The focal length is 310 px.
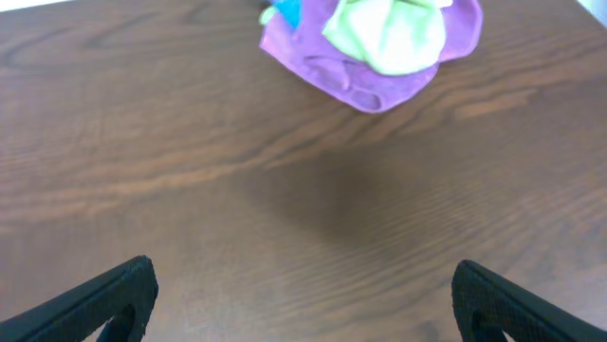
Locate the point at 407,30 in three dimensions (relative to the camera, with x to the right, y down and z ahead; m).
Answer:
(0.117, -0.153, 0.337)

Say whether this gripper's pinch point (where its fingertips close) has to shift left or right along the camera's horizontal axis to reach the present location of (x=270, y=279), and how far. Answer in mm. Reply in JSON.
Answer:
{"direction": "left", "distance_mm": 27}

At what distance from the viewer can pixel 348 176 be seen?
0.32 meters

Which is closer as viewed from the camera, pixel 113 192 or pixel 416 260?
pixel 416 260

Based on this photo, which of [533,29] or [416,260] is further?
[533,29]

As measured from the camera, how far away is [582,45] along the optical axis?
1.306ft

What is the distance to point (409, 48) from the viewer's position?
33.7 centimetres

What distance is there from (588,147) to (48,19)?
2.307 ft

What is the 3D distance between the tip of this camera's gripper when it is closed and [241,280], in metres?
0.20

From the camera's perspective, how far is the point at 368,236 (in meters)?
0.29

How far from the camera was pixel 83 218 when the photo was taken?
30.2cm

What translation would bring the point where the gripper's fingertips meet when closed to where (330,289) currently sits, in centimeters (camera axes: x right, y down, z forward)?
(2.6, 7.0, 17.6)

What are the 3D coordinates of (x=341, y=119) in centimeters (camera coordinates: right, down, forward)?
(4.7, -5.7, 35.0)

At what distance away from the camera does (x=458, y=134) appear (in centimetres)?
34.0

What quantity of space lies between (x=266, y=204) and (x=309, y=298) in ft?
0.32

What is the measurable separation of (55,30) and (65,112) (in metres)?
0.15

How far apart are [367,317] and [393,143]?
0.580 feet

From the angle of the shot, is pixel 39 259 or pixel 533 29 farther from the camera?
pixel 533 29

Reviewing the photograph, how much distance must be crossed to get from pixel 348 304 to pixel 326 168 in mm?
132

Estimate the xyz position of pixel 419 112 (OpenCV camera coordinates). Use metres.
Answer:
(0.137, -0.066, 0.353)

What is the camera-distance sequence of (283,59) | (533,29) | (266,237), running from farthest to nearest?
(533,29), (283,59), (266,237)

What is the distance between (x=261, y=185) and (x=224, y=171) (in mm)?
43

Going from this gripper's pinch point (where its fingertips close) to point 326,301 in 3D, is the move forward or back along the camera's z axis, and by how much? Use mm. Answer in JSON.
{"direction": "forward", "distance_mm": 172}

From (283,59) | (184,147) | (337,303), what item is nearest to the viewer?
(337,303)

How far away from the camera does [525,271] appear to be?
0.903 feet

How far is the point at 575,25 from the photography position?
1.361 ft

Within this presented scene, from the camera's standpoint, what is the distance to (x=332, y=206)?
1.000 ft
